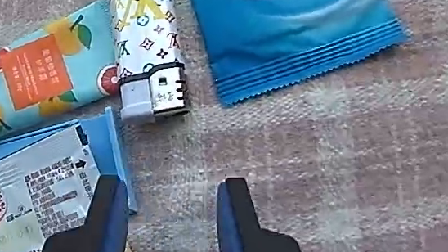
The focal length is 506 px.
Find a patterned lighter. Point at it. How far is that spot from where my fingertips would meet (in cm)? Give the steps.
Where the fingertips would meet: at (174, 198), depth ≈ 12.9 cm
Patterned lighter: at (141, 23), depth ≈ 17.5 cm
Forward = object depth - fingertip depth = 17.5 - 12.9 = 4.6 cm
Right of the fingertips ≈ -1.1 cm
Down from the fingertips ≈ -4.9 cm
Distance = sqrt(forward^2 + right^2 + down^2) = sqrt(4.6^2 + (-1.1)^2 + (-4.9)^2) = 6.8 cm
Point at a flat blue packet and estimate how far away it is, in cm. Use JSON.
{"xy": [109, 149], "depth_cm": 16.7}
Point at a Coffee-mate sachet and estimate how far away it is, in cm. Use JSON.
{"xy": [23, 219], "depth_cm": 16.3}
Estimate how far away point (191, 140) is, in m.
0.168
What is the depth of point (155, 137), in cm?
17.1
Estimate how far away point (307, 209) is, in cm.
15.2
